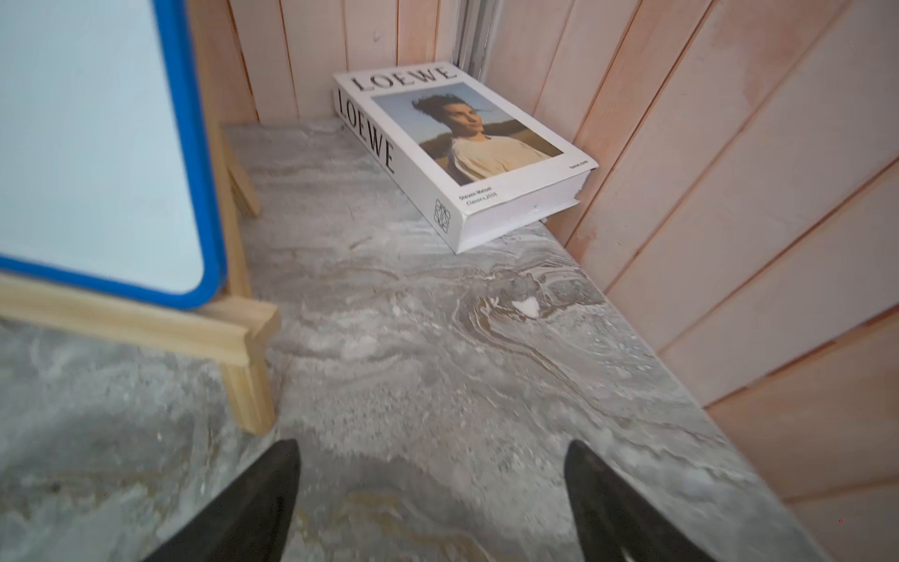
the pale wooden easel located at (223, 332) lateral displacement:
left by 73 millimeters
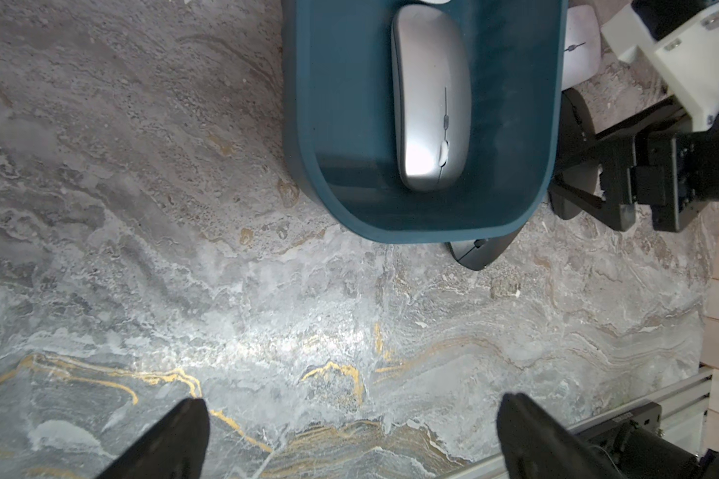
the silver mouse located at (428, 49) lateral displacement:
right by 45 millimeters
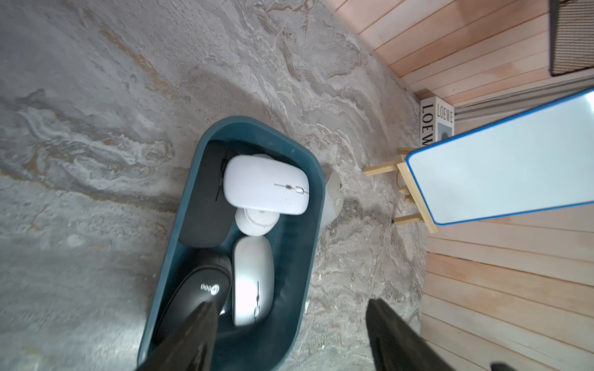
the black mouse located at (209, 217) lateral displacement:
left by 87 millimeters
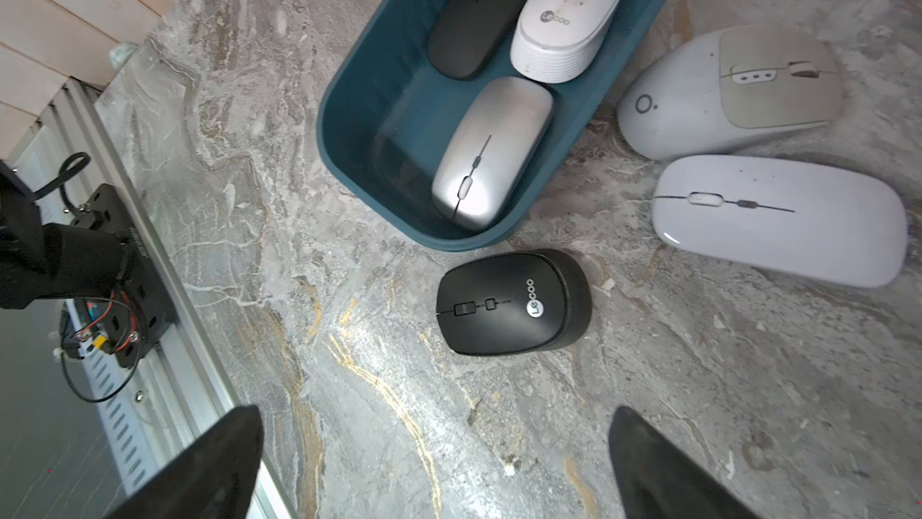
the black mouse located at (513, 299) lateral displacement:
right by 45 millimeters
